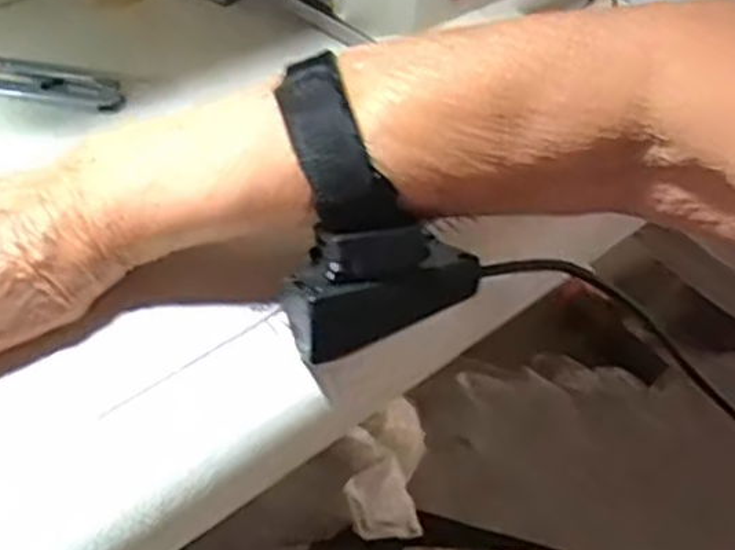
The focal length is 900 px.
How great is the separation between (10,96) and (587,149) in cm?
26.8

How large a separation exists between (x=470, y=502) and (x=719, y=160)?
693 mm

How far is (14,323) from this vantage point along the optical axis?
30.7 cm

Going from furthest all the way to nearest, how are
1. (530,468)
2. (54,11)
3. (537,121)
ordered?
(530,468)
(54,11)
(537,121)

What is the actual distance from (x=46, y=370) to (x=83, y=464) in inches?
1.56

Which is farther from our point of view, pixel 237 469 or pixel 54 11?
pixel 54 11

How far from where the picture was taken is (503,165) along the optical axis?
0.30 metres

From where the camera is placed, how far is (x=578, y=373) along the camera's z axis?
38.00 inches

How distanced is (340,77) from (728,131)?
125mm

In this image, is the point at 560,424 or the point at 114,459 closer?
the point at 114,459

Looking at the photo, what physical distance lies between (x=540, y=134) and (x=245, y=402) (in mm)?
141

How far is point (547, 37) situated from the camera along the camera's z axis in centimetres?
28.6

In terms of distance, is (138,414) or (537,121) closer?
(537,121)

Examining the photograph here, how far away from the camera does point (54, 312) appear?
1.030ft

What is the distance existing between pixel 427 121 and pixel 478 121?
1.7cm

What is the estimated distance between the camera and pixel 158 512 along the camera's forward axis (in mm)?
304

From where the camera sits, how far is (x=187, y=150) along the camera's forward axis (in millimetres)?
313

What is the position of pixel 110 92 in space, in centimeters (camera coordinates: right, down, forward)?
(-11.6, -8.3, 40.6)

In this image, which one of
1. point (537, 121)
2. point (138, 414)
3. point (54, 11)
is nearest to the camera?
point (537, 121)

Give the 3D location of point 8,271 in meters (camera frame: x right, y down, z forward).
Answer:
(-0.119, -0.001, 0.301)

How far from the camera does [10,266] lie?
0.987 feet

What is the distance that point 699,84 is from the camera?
0.27m

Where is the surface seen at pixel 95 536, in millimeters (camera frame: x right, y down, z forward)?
(-88, 85, 294)
